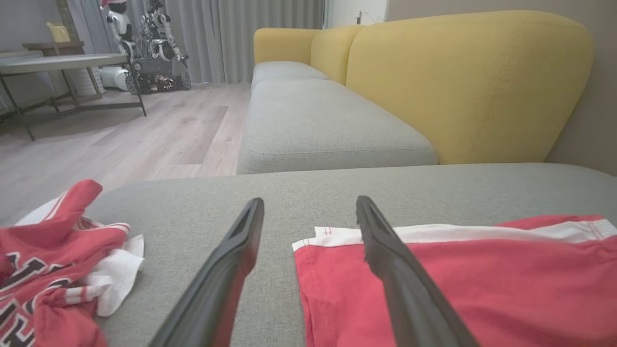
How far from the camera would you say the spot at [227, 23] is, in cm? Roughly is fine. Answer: 305 cm
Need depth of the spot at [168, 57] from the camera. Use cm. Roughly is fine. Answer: 274 cm
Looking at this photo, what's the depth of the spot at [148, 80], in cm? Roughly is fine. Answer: 260 cm
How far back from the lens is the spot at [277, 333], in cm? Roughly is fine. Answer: 19 cm
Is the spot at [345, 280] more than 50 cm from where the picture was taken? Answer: no
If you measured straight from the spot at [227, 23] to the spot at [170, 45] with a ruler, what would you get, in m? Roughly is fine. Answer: 0.81 m
